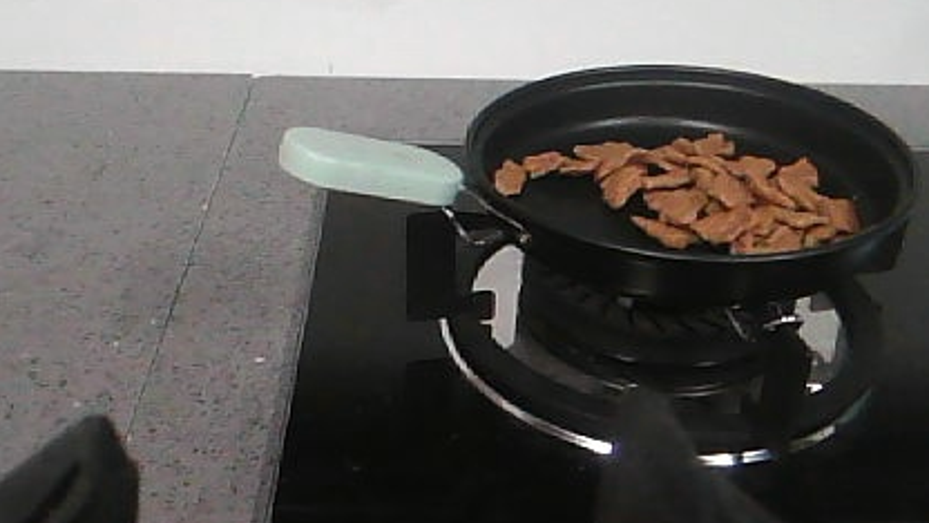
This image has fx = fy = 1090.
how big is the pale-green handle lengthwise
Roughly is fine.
6cm

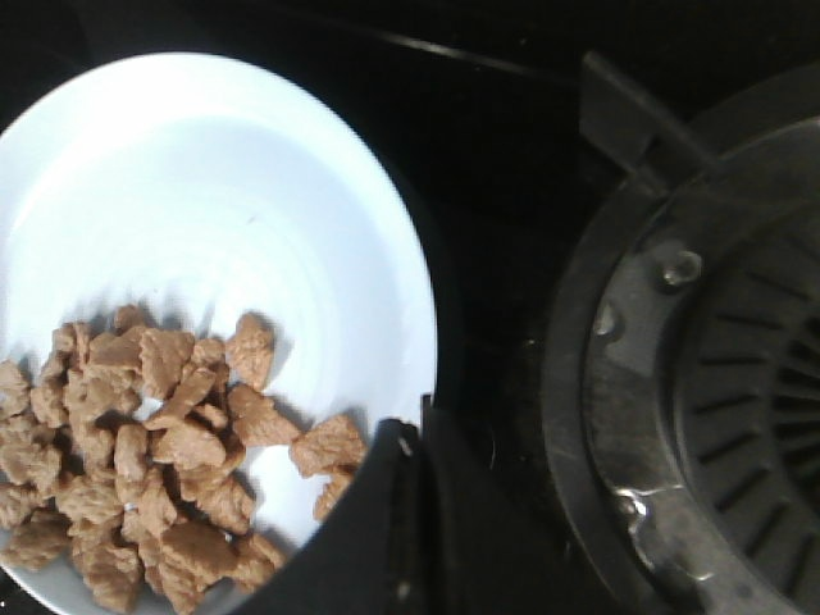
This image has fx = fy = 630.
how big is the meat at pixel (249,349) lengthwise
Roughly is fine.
2cm

